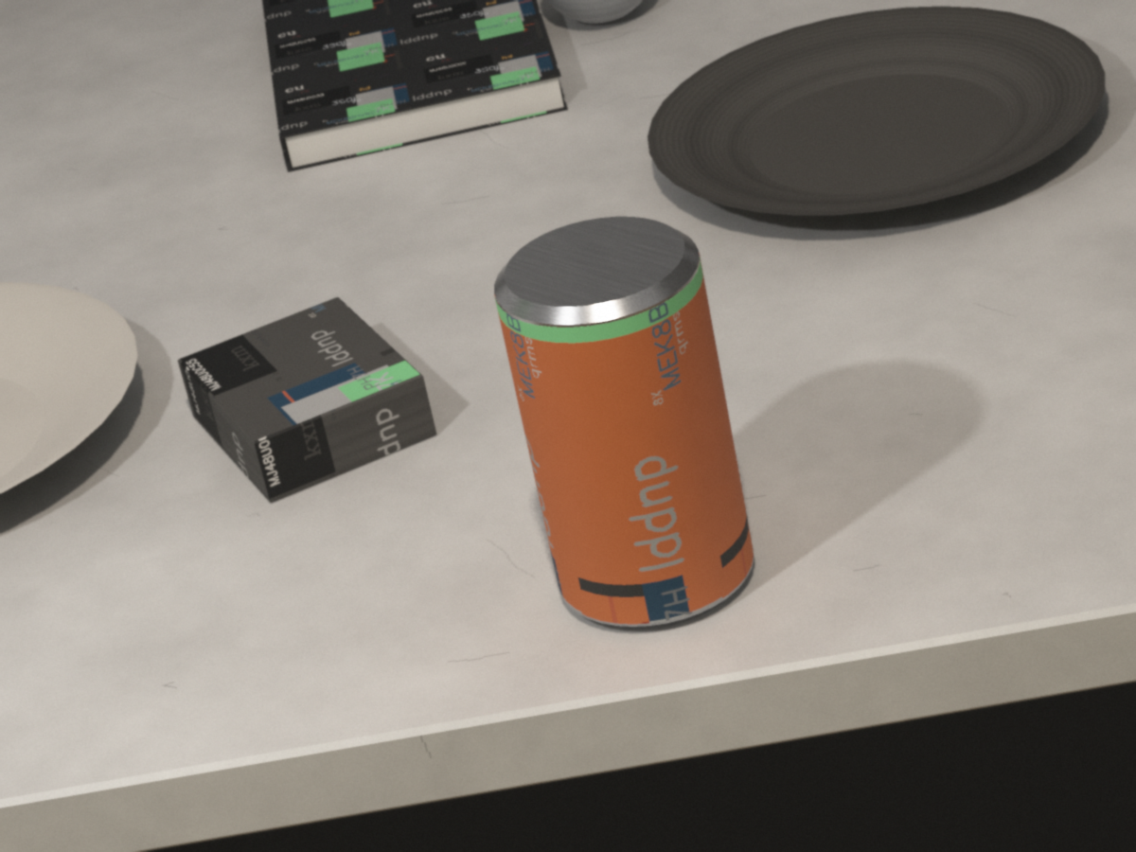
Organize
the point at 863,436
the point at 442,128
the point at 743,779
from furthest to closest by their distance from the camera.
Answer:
1. the point at 743,779
2. the point at 442,128
3. the point at 863,436

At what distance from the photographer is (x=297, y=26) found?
1486mm

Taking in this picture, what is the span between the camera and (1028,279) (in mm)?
1193

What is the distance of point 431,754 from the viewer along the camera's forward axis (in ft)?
3.348

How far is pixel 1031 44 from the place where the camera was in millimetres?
1335

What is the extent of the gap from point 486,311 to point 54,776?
30.1cm

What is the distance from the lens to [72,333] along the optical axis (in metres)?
1.261

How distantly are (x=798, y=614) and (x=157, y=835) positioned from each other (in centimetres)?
22.0

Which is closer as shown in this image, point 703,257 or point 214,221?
point 703,257

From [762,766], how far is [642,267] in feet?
3.399

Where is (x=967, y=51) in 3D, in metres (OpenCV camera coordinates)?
(0.169, -0.159, 1.349)

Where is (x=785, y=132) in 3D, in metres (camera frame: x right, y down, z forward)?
(0.091, -0.123, 1.328)

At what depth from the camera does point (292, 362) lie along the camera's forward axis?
1185 mm

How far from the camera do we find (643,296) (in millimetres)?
980

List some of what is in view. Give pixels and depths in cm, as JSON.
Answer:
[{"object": "plate", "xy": [877, 111], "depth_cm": 132.9}]

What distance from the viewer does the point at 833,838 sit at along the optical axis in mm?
2022

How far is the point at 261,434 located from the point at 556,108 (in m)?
0.308

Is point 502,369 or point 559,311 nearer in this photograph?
point 559,311
